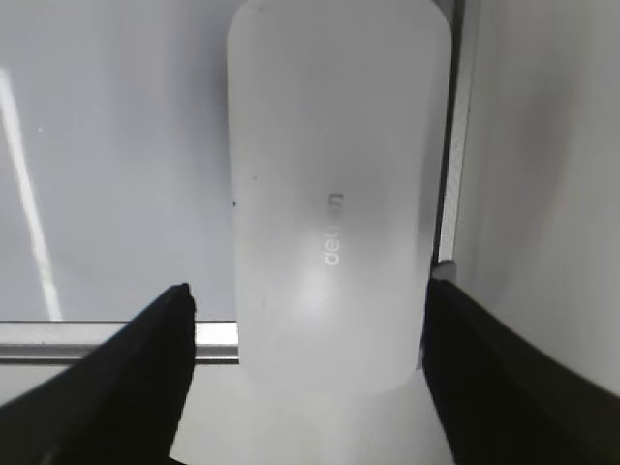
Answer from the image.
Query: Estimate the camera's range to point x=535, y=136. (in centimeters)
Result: 17.8 centimeters.
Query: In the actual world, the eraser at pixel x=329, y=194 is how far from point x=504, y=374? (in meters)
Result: 0.083 meters.
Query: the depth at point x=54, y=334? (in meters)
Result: 0.201 meters.
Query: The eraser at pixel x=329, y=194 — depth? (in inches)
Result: 5.9 inches.
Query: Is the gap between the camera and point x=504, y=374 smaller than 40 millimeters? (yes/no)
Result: No.
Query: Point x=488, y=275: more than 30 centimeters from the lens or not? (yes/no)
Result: No.
